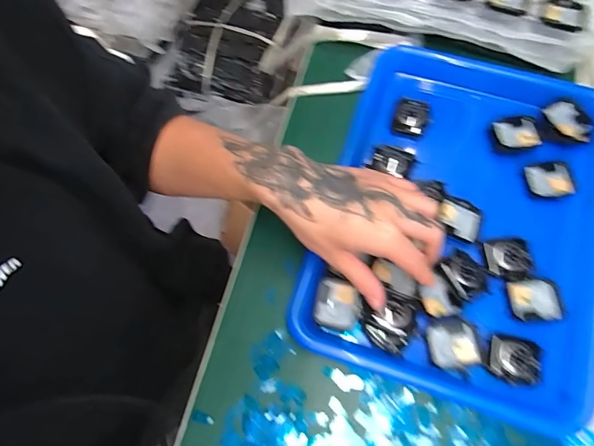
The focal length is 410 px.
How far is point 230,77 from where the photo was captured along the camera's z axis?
3.645ft

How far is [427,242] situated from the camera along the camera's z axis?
12.80 inches

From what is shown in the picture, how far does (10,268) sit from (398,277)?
0.291m

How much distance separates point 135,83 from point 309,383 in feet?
1.008

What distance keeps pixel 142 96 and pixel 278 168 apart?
0.154 m

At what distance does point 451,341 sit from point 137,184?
0.992ft

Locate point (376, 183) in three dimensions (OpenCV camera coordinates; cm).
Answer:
(6.2, -3.1, 32.1)

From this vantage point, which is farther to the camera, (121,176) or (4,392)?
(121,176)

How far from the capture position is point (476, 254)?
38.0 cm

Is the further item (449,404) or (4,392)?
(449,404)

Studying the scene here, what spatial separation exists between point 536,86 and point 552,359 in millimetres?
267

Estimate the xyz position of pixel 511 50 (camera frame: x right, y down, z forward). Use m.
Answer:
(0.230, -0.185, 0.442)

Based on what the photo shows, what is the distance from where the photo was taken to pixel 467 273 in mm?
362

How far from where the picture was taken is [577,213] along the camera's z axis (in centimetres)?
38.3

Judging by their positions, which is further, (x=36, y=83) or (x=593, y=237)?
(x=593, y=237)

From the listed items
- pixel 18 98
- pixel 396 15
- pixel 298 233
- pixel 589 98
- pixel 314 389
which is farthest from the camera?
pixel 396 15

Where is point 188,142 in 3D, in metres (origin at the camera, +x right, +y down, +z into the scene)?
(-0.096, -0.071, 0.364)

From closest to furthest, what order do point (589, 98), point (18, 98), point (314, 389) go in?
point (18, 98) → point (314, 389) → point (589, 98)

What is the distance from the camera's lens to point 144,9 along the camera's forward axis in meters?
1.047

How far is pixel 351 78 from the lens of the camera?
1.496 feet

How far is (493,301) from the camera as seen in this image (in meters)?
0.362

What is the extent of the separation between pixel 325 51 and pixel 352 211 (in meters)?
0.257

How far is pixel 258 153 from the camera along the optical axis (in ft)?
1.083
